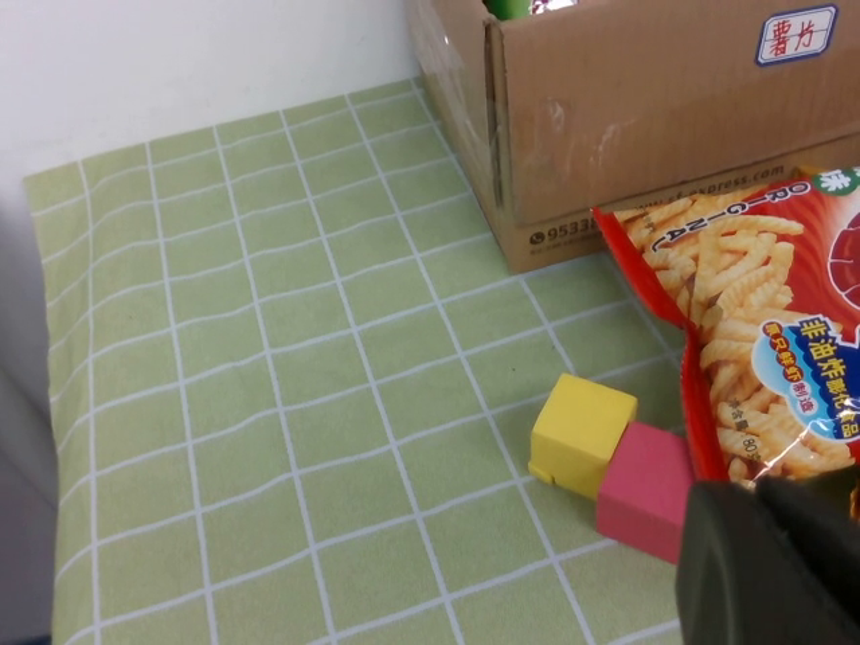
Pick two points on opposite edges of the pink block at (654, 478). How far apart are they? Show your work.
Physical span: about 5.0 cm
Opposite edges: (630, 546), (671, 434)
Apparent span = sqrt((671 - 630)^2 + (546 - 434)^2) = 119 px
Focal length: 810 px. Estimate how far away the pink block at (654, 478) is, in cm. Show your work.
Distance = focal length * physical span / apparent span = 810 * 5.0 / 119 = 34.0 cm
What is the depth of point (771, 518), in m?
0.097
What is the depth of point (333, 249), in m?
0.493
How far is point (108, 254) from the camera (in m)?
0.516
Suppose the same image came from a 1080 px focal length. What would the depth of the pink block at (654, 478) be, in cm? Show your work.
Distance = focal length * physical span / apparent span = 1080 * 5.0 / 119 = 45.4 cm
